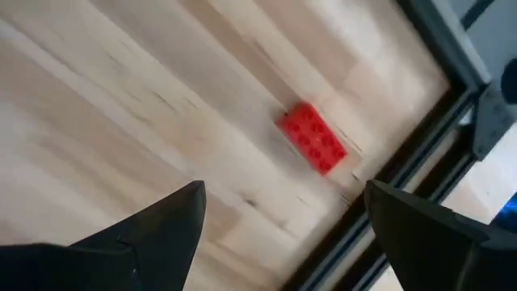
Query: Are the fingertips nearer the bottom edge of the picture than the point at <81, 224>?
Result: no
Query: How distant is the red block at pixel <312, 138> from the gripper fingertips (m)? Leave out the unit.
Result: 0.137
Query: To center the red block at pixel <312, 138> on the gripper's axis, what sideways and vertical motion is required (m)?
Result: right 0.034 / down 0.022
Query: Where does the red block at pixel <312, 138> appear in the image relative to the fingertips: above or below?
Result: above
